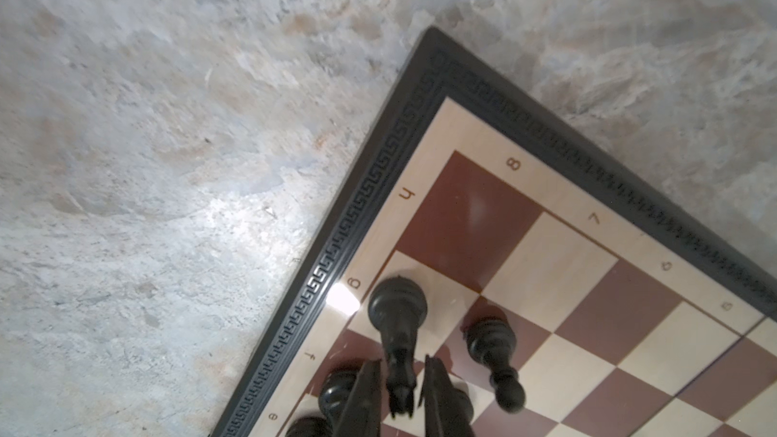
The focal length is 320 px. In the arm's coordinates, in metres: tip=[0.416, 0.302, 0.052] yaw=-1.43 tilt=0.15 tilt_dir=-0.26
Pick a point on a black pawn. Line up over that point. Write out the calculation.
Black pawn: at (491, 337)
Going straight down, the gripper lands at: (393, 307)
Error right in the image: about 0.031 m
Error up in the image: about 0.005 m, ignoring height (the point only appears below the landing spot because of the viewpoint)
Image right, in the arm's axes = (cos(yaw), sin(yaw)) = (cos(-1.43), sin(-1.43)) = (0.140, -0.990)
Image up, in the arm's axes = (-sin(yaw), cos(yaw)) = (0.990, 0.140)
Move = error right * image right + error up * image up = 0.031 * (0.140, -0.990) + 0.005 * (0.990, 0.140) = (0.009, -0.030) m
Goal = tip + move = (0.416, 0.302) + (0.009, -0.030) = (0.425, 0.272) m
Length of the move = sqrt(0.009^2 + (-0.030)^2) = 0.031 m
Lined up already (within 0.02 m)? 0.031 >= 0.02, so no
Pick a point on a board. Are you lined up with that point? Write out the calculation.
Board: at (674, 359)
Going straight down, the gripper lands at: (393, 307)
Error right in the image: about 0.102 m
Error up in the image: about -0.012 m
Image right, in the arm's axes = (cos(yaw), sin(yaw)) = (cos(-1.43), sin(-1.43)) = (0.140, -0.990)
Image up, in the arm's axes = (-sin(yaw), cos(yaw)) = (0.990, 0.140)
Move = error right * image right + error up * image up = 0.102 * (0.140, -0.990) + (-0.012) * (0.990, 0.140) = (0.002, -0.103) m
Goal = tip + move = (0.416, 0.302) + (0.002, -0.103) = (0.418, 0.199) m
Length of the move = sqrt(0.002^2 + (-0.103)^2) = 0.103 m
Lined up (within 0.02 m)? 0.103 >= 0.02, so no
